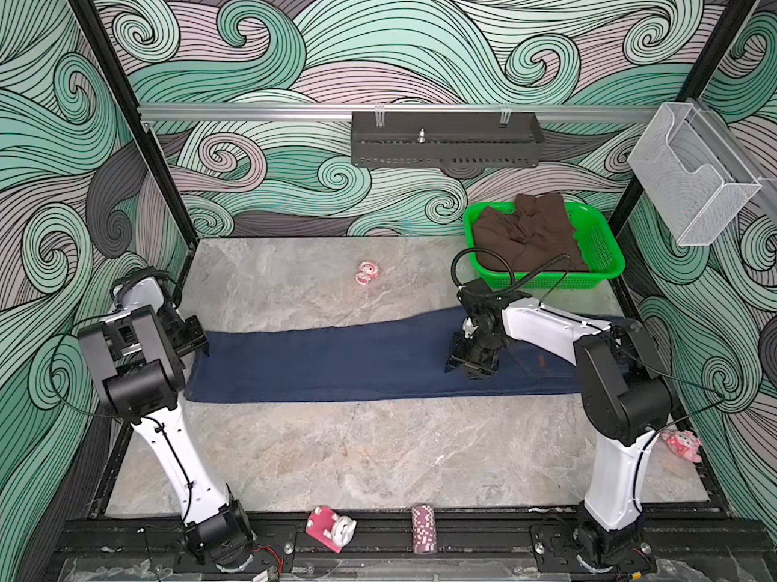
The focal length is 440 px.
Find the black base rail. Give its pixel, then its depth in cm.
(382, 541), 77.1 cm
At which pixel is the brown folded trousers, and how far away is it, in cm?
(532, 237), 115.7 cm
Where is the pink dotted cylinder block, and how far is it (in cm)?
(424, 533), 73.3 cm
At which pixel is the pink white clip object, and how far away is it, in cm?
(336, 531), 69.7 cm
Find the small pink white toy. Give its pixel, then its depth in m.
(367, 270), 1.134 m
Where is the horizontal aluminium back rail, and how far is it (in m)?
(415, 113), 0.947 m
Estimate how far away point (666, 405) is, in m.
0.53
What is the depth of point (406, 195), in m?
1.20
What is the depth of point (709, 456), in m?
0.90
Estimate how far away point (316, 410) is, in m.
0.92
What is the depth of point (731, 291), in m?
0.86
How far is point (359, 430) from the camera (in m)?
0.89
